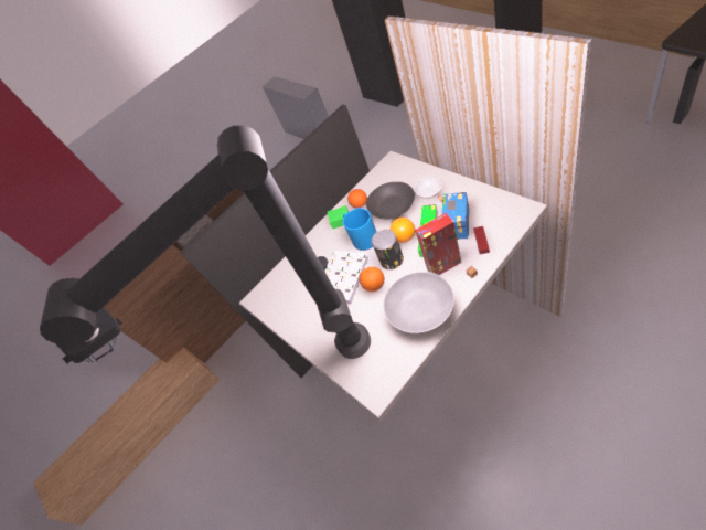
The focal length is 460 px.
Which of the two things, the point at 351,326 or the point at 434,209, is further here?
the point at 434,209

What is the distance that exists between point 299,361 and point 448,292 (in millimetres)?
1124

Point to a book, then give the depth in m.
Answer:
(346,272), 1.378 m

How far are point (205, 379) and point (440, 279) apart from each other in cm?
152.2

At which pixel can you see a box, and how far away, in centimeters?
(457, 212), 131.7 centimeters

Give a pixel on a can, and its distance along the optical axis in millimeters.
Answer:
(387, 250), 1286 millimeters

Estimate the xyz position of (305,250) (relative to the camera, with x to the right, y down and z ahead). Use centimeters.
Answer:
(-9.6, -3.0, 91.2)

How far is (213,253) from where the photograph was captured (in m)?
1.547

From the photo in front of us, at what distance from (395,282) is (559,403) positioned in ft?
3.309

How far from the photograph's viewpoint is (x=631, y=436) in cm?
166.6

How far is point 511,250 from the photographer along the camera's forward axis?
128.0 cm

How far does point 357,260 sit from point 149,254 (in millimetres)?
748

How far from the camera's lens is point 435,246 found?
1.206m

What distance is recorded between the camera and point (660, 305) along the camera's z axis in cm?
191.5

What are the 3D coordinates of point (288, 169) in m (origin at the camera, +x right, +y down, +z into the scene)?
(-0.231, -0.341, 1.627)

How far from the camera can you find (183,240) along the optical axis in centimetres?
229.9

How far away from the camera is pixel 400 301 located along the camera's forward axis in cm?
127.7

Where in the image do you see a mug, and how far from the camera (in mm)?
[360, 234], 1382 mm

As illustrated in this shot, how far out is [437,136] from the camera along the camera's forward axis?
167.4cm

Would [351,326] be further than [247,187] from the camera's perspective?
Yes

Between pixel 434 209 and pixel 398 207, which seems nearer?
pixel 434 209
